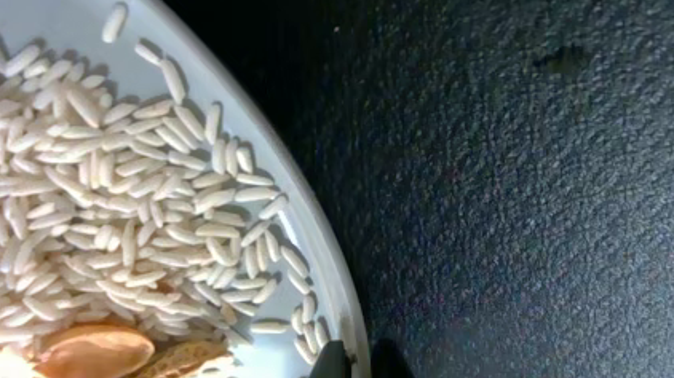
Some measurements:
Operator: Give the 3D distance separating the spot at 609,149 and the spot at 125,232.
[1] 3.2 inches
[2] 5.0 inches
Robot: [1]
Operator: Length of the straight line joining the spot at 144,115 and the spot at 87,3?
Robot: 0.7 inches
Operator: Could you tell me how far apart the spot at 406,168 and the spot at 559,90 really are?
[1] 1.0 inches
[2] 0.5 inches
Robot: [1]
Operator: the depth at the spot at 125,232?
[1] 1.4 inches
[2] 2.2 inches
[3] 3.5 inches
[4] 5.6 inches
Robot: [3]
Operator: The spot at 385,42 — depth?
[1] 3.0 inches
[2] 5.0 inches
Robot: [1]
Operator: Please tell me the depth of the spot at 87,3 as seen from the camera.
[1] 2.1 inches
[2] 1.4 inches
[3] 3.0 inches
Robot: [3]
